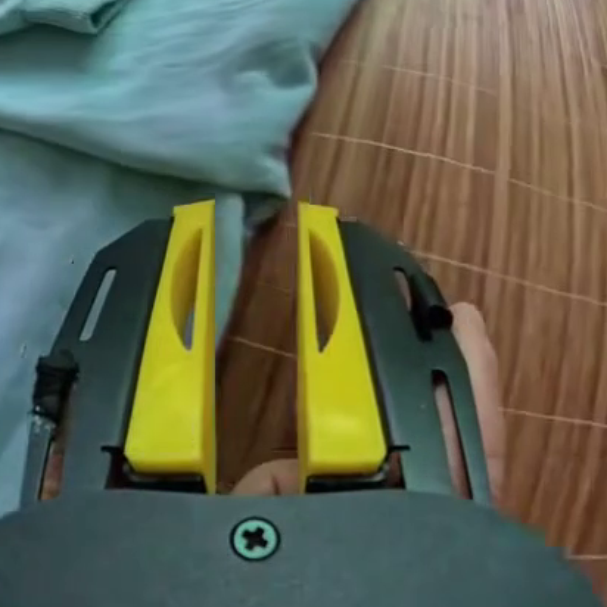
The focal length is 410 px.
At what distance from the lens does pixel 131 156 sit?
179mm

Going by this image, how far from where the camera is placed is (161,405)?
2.79 inches

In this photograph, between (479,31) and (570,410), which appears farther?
(479,31)

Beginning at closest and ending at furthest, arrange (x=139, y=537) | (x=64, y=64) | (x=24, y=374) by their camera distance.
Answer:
(x=139, y=537) → (x=24, y=374) → (x=64, y=64)

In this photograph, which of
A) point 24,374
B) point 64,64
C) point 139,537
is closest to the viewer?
point 139,537

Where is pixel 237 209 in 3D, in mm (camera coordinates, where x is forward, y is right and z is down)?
(179, -29, -42)

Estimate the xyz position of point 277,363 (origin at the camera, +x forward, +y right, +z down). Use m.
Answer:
(0.182, -0.011, 0.026)

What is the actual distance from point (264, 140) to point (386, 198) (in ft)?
0.217

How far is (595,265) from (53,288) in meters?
0.279

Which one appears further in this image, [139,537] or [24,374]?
[24,374]

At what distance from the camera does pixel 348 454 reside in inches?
2.70

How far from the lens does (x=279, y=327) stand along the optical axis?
18.5 cm

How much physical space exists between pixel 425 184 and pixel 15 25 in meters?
0.298

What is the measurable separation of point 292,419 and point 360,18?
0.765ft

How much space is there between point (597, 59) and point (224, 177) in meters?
0.265

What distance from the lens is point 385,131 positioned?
20.1 centimetres

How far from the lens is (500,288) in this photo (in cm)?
18.6

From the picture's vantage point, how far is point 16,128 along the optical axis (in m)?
0.187

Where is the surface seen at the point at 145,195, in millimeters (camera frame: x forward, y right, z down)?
(191, -80, -53)

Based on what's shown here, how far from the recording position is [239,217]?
0.179 m

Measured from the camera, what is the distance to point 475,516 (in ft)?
0.179

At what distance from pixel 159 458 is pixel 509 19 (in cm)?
30.7

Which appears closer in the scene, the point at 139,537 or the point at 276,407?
the point at 139,537
